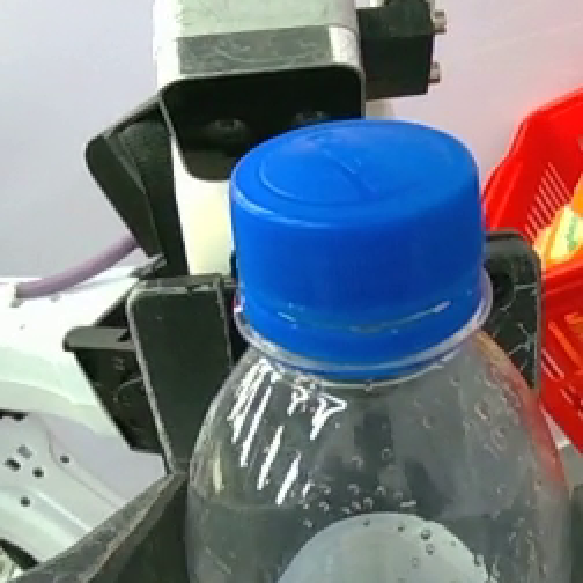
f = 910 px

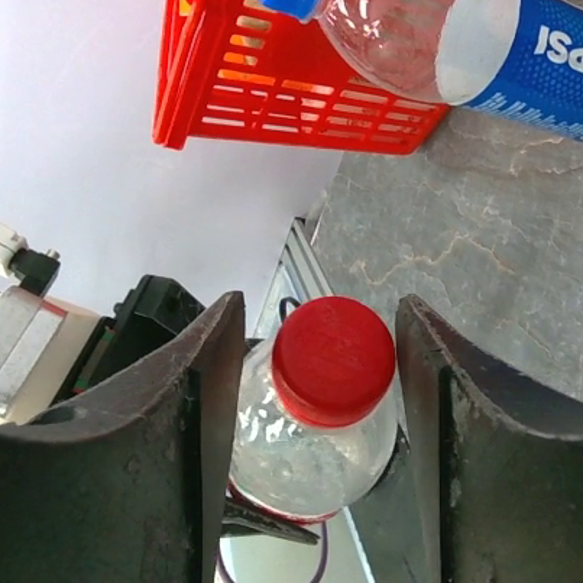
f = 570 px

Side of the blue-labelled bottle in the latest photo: right.
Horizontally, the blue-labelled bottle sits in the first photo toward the right.
